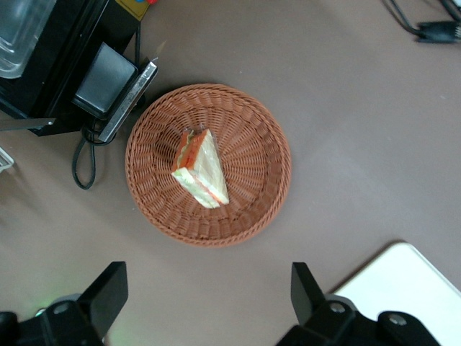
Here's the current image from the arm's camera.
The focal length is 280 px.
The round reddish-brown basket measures 11 inches across.
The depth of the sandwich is 17 inches.
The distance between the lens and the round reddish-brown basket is 21 inches.
